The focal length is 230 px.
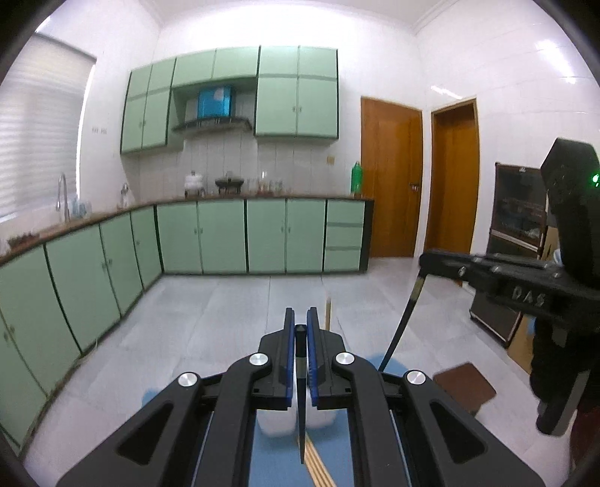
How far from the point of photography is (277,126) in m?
1.838

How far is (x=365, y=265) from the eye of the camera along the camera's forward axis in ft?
7.318

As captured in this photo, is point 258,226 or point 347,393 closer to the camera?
point 347,393

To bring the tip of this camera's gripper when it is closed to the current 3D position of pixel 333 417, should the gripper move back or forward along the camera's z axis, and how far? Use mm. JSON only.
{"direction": "forward", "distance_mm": 213}

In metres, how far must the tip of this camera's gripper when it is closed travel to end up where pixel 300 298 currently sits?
1.706

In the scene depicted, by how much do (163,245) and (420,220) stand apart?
2.991m

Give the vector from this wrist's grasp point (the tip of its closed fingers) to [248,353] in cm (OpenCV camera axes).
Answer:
(-28.7, 51.7, 105.3)

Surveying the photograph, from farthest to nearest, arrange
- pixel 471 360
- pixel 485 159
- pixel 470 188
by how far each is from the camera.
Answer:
pixel 470 188 → pixel 485 159 → pixel 471 360

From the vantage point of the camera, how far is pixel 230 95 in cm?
184.0

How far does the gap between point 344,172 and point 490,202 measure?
1.593 meters

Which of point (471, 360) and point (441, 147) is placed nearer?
point (471, 360)

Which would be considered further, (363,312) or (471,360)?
(363,312)

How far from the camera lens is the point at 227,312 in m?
1.559

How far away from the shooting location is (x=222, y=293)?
6.038 feet

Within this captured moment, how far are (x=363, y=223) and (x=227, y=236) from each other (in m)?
1.270

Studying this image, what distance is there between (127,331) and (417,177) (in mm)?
3319

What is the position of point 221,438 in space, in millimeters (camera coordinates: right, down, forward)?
(-19, 46, 41)

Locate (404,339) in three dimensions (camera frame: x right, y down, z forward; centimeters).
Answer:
(66.7, 54.1, 128.5)

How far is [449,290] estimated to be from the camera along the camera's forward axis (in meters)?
1.897

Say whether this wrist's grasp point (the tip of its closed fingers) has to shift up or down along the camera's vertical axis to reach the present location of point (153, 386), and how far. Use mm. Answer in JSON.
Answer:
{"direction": "down", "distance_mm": 621}

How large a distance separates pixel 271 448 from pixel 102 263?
1.507 metres

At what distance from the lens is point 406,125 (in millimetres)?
2264

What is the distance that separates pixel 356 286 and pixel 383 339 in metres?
0.778

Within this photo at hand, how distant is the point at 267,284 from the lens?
6.701 feet

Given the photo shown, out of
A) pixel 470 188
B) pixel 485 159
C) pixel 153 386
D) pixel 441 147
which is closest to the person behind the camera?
pixel 153 386

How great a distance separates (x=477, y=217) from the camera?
5.504ft

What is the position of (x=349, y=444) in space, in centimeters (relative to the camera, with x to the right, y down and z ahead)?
(8.6, 32.8, 28.7)
